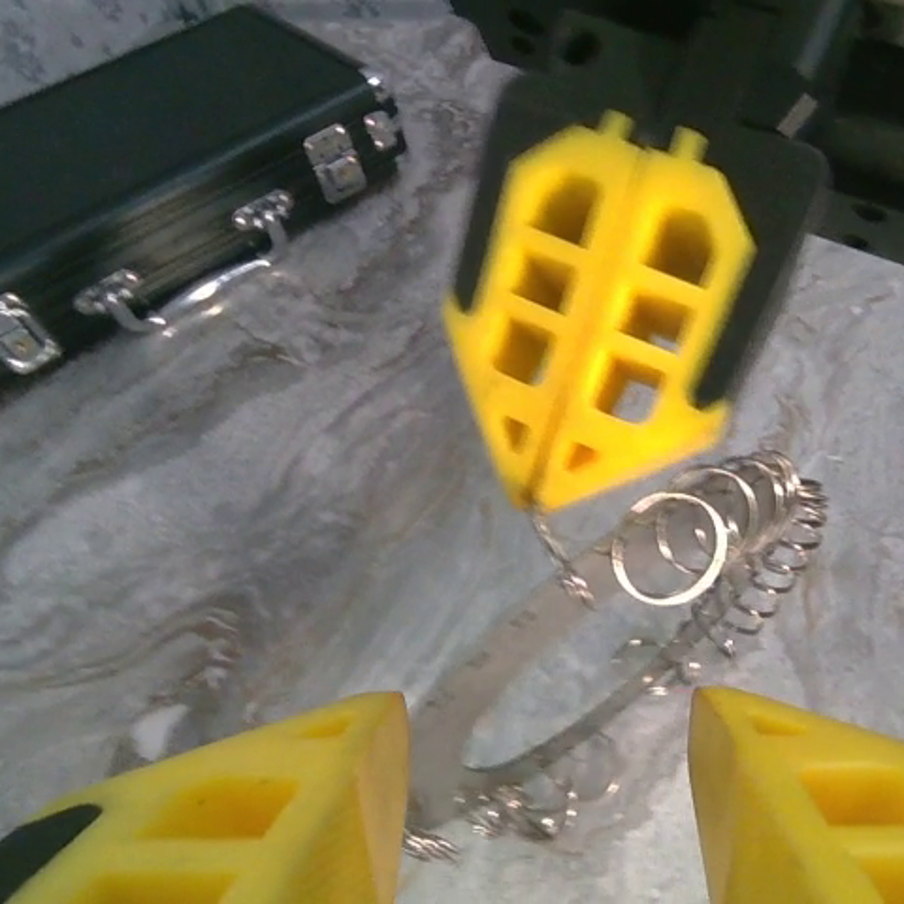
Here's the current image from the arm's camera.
If the end effector wanted to touch the black latched case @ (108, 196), how should it shift along each of its own axes? Answer in a sentence.
It needs 0.231m left, 0.027m up and 0.336m forward.
